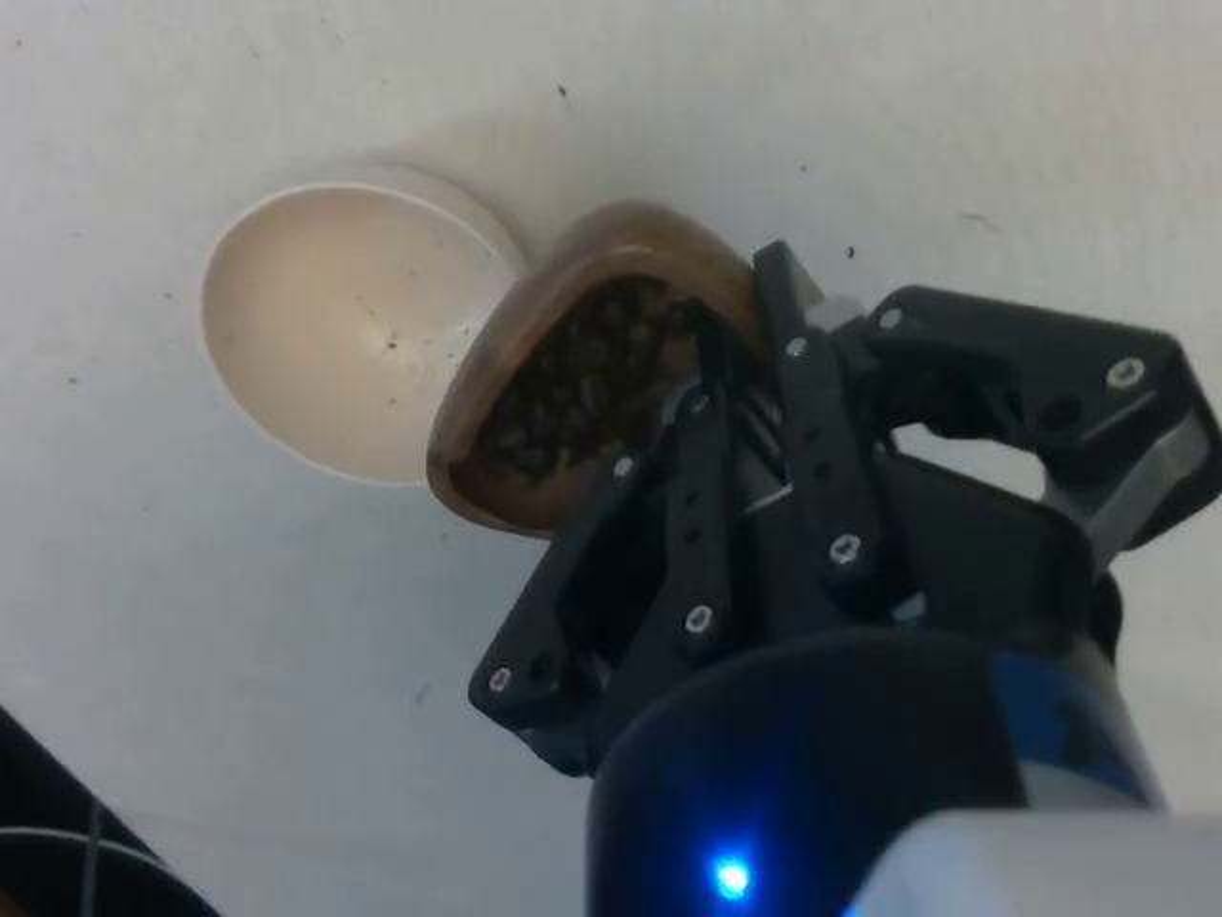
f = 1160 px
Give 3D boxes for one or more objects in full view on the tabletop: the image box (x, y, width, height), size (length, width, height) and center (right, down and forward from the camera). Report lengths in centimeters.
- white bowl: [202, 166, 323, 317]; [11.7, 8.9, 5.6]; [-8.7, -5.8, 40.8] cm

